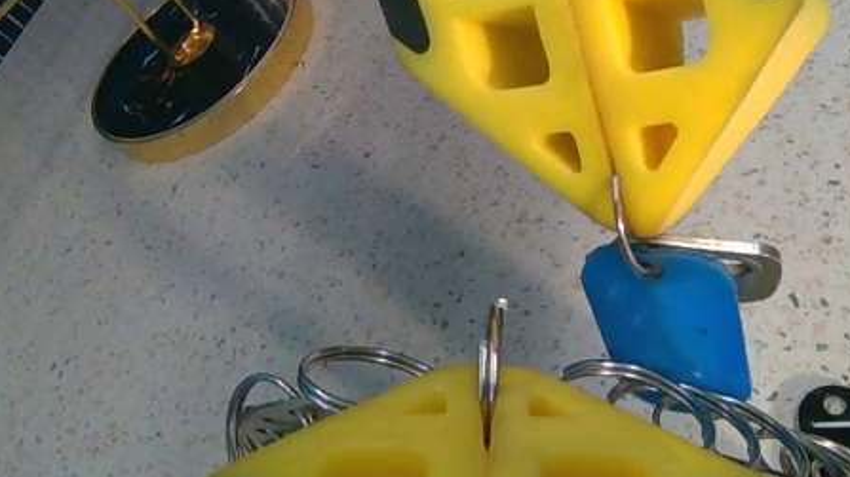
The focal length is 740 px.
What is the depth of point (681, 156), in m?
0.086
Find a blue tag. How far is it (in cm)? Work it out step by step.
Location: (672, 324)
Opposite edges: (585, 290), (743, 333)
Size in pixels = √((743 - 585)² + (333 - 290)²) = 164 px
Physical size ≈ 2.4 cm
Distance from the camera = focal length · physical size / size in pixels = 740 · 2.4 / 164 = 10.8 cm
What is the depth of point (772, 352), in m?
0.239
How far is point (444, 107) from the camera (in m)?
0.371
